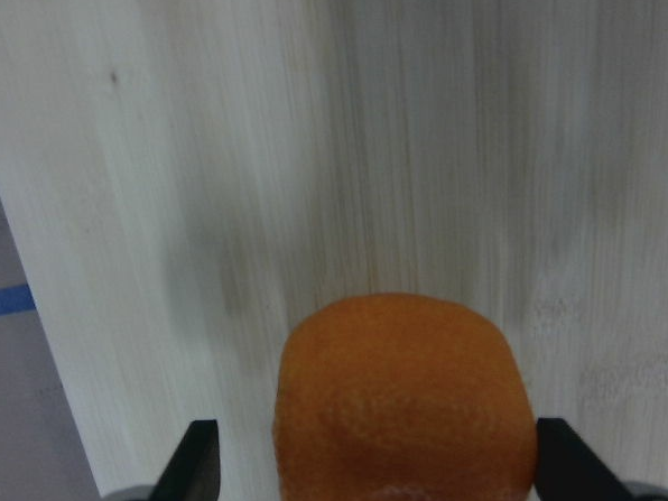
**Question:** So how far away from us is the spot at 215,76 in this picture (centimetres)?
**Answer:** 14.9

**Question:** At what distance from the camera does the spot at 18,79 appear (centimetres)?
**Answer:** 14.6

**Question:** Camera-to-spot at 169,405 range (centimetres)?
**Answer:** 18.4

